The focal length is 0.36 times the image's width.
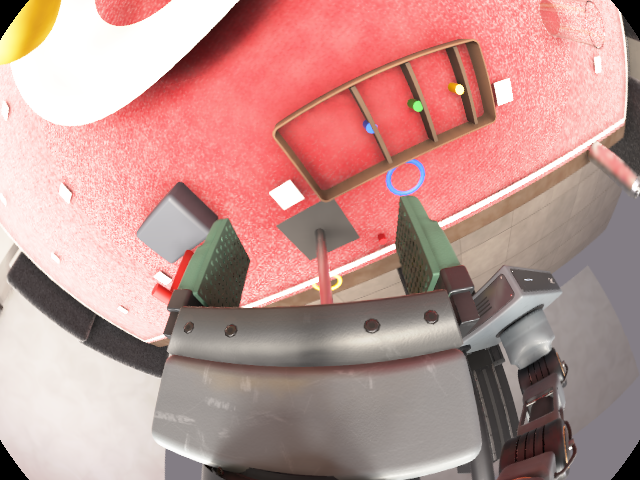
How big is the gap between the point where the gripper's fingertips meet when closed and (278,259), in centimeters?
29.2

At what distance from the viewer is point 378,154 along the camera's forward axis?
0.283 metres

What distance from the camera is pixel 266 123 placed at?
244mm

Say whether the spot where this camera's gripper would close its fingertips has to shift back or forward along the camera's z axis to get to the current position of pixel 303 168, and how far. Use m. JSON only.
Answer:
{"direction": "forward", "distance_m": 0.149}

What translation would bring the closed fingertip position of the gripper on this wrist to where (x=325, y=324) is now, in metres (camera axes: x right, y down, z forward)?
(0.004, 0.029, -0.069)

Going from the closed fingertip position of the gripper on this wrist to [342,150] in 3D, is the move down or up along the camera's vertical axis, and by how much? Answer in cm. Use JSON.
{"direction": "up", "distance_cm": 11.1}

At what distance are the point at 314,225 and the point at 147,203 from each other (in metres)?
0.287

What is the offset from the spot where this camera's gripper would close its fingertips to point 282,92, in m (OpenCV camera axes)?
(-0.040, -0.164, 0.089)

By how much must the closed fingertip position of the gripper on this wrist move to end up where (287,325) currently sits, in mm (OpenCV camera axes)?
(-7, 30, -68)

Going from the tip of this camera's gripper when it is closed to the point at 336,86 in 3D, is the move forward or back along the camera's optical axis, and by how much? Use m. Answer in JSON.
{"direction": "forward", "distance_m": 0.088}

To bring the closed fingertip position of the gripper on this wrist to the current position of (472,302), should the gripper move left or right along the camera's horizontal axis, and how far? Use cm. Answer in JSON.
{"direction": "right", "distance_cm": 5.5}

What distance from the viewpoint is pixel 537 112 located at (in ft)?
0.699

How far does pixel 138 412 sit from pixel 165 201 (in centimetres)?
315.6

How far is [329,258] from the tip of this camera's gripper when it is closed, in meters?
0.290

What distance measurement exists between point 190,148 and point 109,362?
3066mm

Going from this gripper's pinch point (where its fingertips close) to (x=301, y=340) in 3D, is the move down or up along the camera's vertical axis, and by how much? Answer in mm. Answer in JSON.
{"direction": "down", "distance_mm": 33}

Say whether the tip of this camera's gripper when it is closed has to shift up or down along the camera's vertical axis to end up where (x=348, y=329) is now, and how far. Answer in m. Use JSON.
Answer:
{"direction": "down", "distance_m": 0.030}

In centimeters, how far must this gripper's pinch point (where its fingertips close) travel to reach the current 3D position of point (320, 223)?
22.9

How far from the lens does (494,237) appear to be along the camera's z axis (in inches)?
60.50

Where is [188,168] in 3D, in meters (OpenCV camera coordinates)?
(-0.184, -0.100, 0.271)
